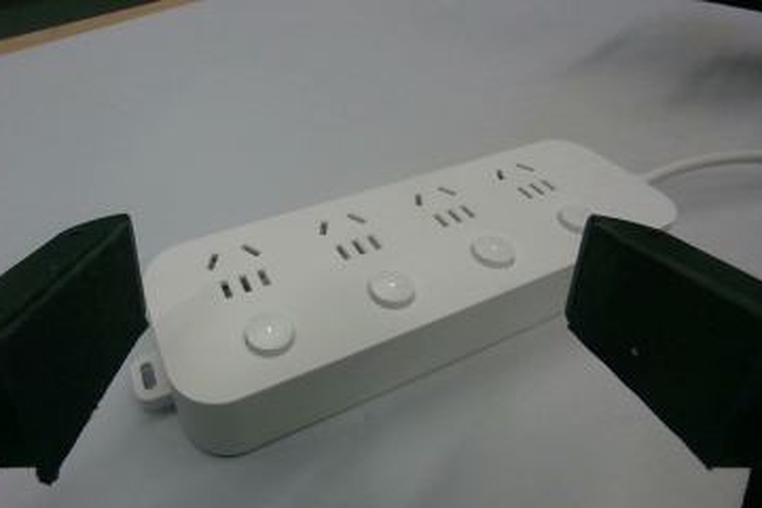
- i wonder if the white power strip is wider than 20 cm
Return a boolean.
- false
- Give me the longest visible dimension of the white power strip.
- 21.5 cm
- How far away does the white power strip sit from the point where this was shot?
- 14.4 cm
